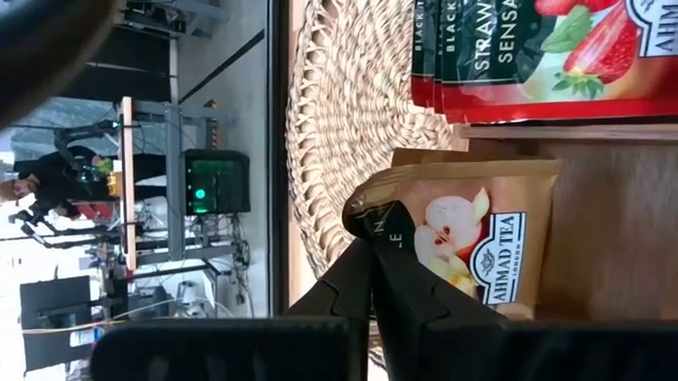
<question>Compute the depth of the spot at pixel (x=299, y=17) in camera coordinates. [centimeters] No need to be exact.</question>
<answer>34</answer>
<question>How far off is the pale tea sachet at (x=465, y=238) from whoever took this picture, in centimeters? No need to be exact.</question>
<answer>11</answer>
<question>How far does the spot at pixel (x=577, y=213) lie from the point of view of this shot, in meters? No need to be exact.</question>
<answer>0.14</answer>
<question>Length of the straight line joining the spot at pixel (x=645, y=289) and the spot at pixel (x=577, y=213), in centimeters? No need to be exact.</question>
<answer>3</answer>
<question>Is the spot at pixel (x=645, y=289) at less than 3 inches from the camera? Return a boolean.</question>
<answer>false</answer>
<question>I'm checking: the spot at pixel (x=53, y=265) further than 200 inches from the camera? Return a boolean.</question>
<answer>false</answer>
